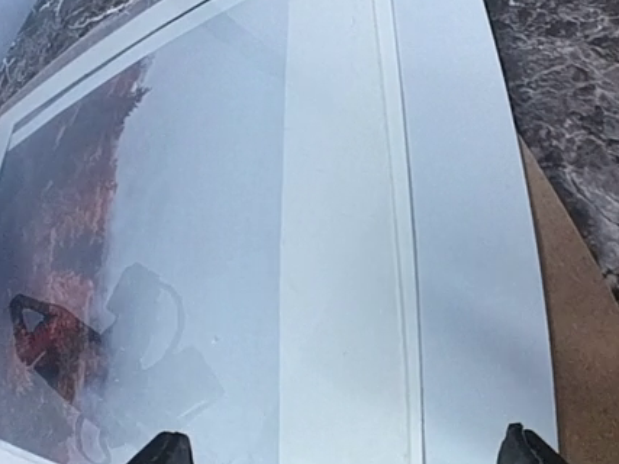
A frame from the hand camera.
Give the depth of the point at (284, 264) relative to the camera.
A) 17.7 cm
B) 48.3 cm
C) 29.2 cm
A)
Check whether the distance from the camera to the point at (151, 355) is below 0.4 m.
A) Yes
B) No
A)
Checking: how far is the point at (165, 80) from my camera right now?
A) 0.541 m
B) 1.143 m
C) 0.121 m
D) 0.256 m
D)
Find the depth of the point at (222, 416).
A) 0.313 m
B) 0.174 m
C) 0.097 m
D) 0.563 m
B)
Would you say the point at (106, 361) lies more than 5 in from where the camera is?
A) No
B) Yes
B)
